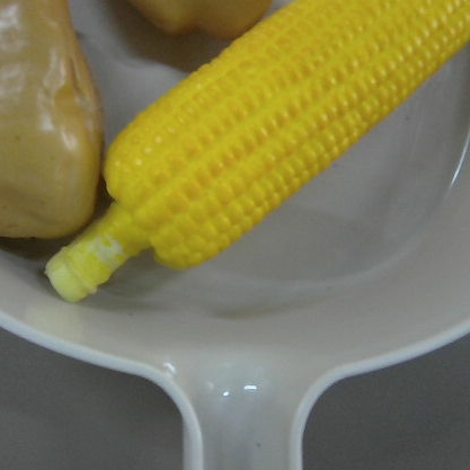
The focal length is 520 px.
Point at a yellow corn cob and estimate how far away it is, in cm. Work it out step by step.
Pixel: (263, 118)
Edge pixels: (216, 57), (311, 176)
Span in the image = √((311 - 216)² + (176 - 57)²) = 152 px
Real span ≈ 4.6 cm
Depth = focal length × real span / span in the image = 520 × 4.6 / 152 = 15.7 cm
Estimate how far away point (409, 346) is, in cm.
14.2
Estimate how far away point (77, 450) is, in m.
0.207
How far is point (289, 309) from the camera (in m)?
0.188
